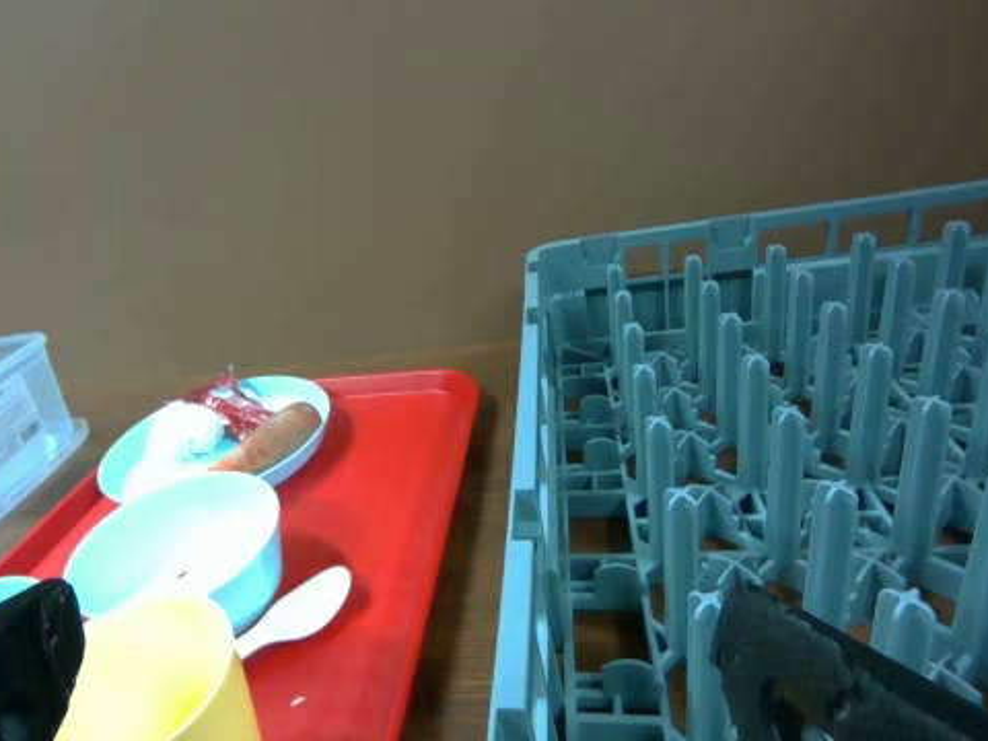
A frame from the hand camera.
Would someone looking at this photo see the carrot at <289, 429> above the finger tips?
yes
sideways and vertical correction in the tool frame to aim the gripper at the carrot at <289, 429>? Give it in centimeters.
left by 8.2 cm; down by 17.1 cm
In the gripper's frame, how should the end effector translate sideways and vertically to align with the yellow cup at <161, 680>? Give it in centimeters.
left by 10.0 cm; down by 16.3 cm
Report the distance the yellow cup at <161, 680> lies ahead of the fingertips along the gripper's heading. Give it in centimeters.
around 12.6 cm
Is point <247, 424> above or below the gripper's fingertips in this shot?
above
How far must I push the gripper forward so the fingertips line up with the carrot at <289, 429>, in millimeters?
around 354 mm
